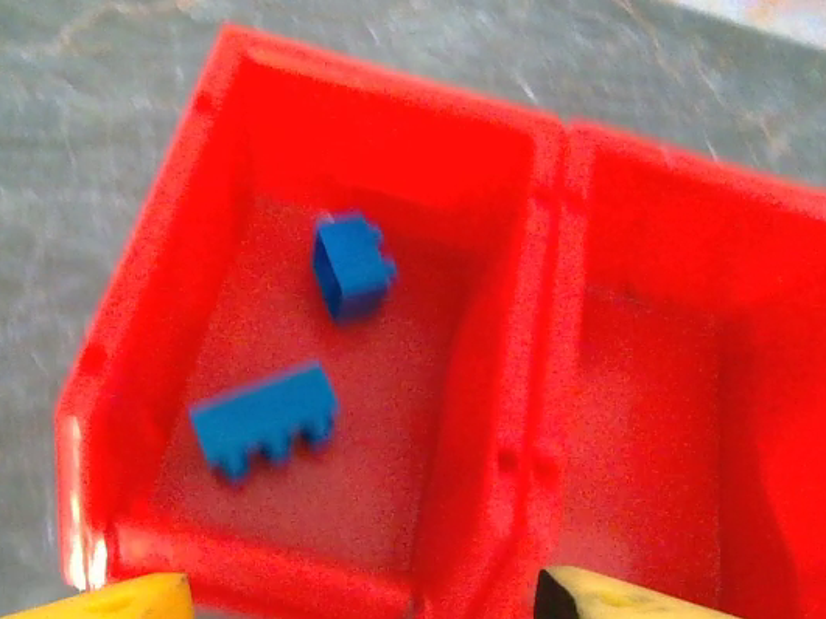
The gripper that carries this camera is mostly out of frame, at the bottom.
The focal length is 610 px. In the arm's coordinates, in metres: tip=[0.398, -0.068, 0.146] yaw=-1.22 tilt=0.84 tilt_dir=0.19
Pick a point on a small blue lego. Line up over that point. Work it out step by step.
Small blue lego: pixel (257, 419)
Going straight down, the gripper lands at: (306, 606)
Error right in the image ≈ -0.018 m
Error up in the image ≈ 0.059 m
Image right, in the arm's axes = (cos(yaw), sin(yaw)) = (cos(-1.22), sin(-1.22)) = (0.344, -0.939)
Image up, in the arm's axes = (-sin(yaw), cos(yaw)) = (0.939, 0.344)
Move = error right × image right + error up × image up = -0.018 × (0.344, -0.939) + 0.059 × (0.939, 0.344) = (0.049, 0.037) m
Target = tip + move = (0.398, -0.068) + (0.049, 0.037) = (0.447, -0.031) m
Length of the move = √(0.049² + 0.037²) = 0.061 m
Lined up already (within 0.02 m)? 0.061 ≥ 0.02, so no
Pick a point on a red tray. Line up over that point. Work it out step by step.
Red tray: pixel (599, 377)
Going straight down, the gripper lands at: (306, 606)
Error right in the image ≈ 0.126 m
Error up in the image ≈ 0.091 m
Image right, in the arm's axes = (cos(yaw), sin(yaw)) = (cos(-1.22), sin(-1.22)) = (0.344, -0.939)
Image up, in the arm's axes = (-sin(yaw), cos(yaw)) = (0.939, 0.344)
Move = error right × image right + error up × image up = 0.126 × (0.344, -0.939) + 0.091 × (0.939, 0.344) = (0.129, -0.087) m
Target = tip + move = (0.398, -0.068) + (0.129, -0.087) = (0.527, -0.155) m
Length of the move = √(0.129² + (-0.087)²) = 0.156 m
Lined up already (within 0.02 m)? 0.156 ≥ 0.02, so no
